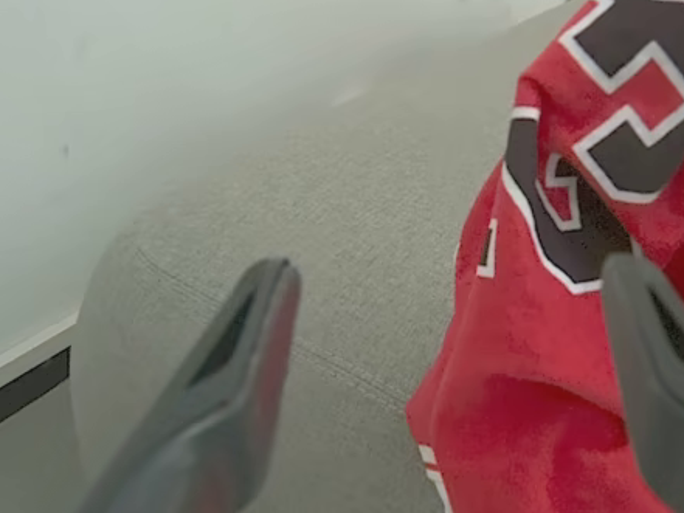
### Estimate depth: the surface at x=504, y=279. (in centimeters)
It's roughly 19.1 cm from the lens.

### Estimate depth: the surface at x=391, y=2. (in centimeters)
It's roughly 109.5 cm from the lens.

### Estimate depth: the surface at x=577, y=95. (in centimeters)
It's roughly 17.6 cm from the lens.

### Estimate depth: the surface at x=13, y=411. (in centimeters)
It's roughly 81.4 cm from the lens.

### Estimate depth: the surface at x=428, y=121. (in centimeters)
It's roughly 61.3 cm from the lens.

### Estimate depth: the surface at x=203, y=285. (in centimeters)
It's roughly 47.8 cm from the lens.

